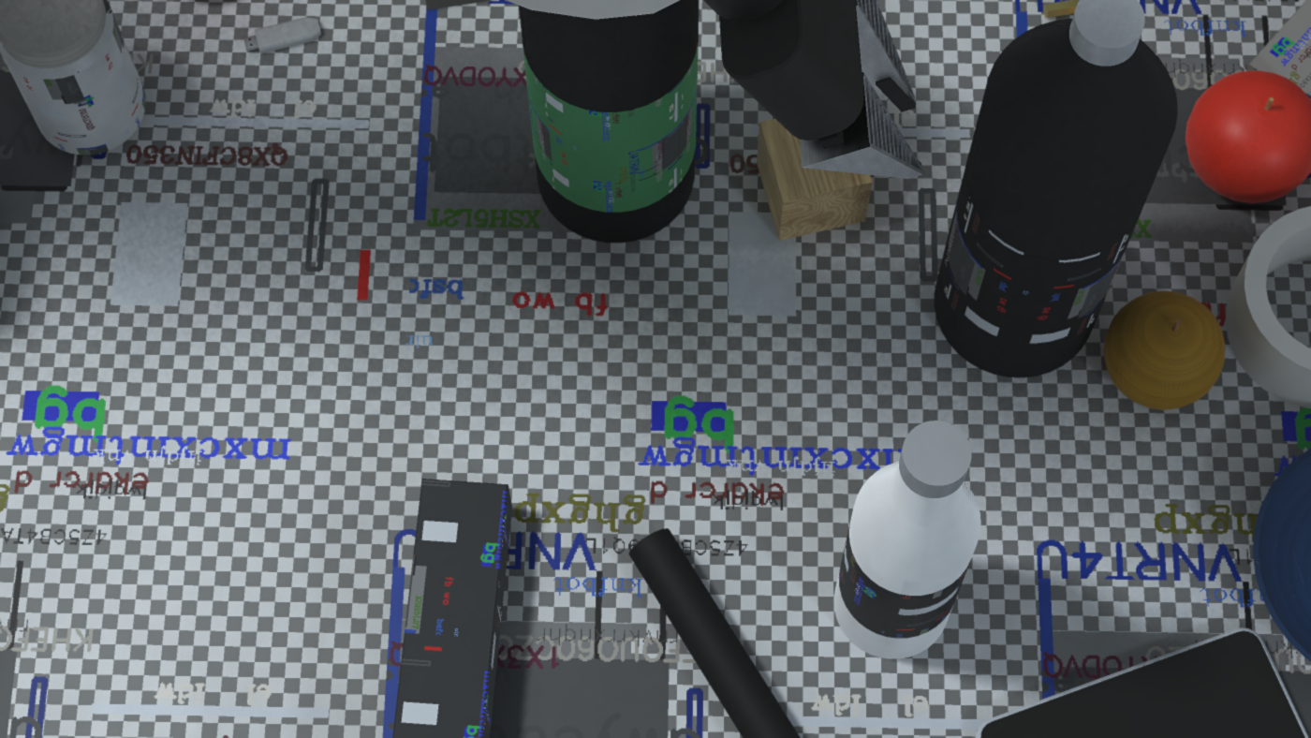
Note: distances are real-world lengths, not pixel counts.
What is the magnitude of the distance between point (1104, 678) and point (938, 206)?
27.9 centimetres

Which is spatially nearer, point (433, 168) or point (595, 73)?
point (595, 73)

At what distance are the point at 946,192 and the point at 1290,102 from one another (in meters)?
0.190

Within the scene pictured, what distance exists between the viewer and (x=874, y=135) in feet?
3.212

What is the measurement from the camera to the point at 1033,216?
3.818ft

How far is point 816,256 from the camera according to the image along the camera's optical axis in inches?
53.93

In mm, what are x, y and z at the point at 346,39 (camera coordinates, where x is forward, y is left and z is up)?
(1420, 176, 187)

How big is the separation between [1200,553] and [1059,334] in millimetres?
138

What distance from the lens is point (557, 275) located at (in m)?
1.366

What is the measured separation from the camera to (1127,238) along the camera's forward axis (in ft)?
3.991

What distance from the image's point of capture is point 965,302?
129.1cm

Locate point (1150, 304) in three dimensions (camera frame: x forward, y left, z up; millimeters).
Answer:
(1301, -258, 33)

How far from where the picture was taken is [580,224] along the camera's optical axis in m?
1.360

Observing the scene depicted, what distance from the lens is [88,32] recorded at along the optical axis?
1.293 metres

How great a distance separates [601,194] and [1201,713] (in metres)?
0.408

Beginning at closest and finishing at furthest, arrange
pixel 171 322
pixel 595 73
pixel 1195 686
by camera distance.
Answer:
pixel 595 73 → pixel 1195 686 → pixel 171 322

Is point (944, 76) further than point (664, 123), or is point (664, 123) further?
point (944, 76)
